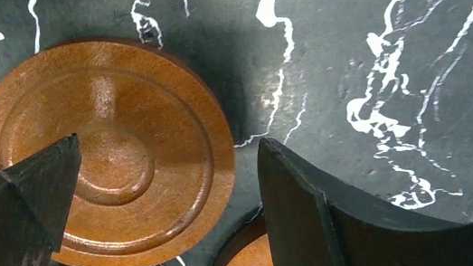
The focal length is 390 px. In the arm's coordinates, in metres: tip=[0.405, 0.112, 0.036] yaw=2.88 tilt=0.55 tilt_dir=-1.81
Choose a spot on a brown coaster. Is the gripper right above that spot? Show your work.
Brown coaster: at (101, 89)
Going straight down, the gripper lands at: (166, 132)
Offset right in the image ≈ -0.026 m
Offset up in the image ≈ 0.018 m
Image right, in the arm's axes = (cos(yaw), sin(yaw)) = (cos(2.88), sin(2.88)) = (-0.966, 0.259)
Image up, in the arm's axes = (-sin(yaw), cos(yaw)) = (-0.259, -0.966)
Move = offset right × image right + offset up × image up = -0.026 × (-0.966, 0.259) + 0.018 × (-0.259, -0.966) = (0.020, -0.024) m
Target = tip + move = (0.405, 0.112) + (0.020, -0.024) = (0.425, 0.088) m
Distance to move = √(0.020² + (-0.024)²) = 0.031 m
Lined up (within 0.02 m)? 0.031 ≥ 0.02, so no
